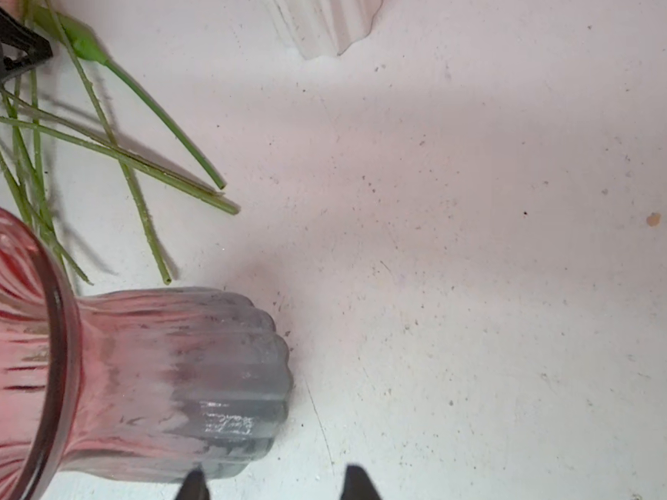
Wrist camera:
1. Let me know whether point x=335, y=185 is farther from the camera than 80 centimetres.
nope
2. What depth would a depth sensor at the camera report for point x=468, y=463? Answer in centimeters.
30.4 centimetres
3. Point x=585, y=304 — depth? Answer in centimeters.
30.9 centimetres
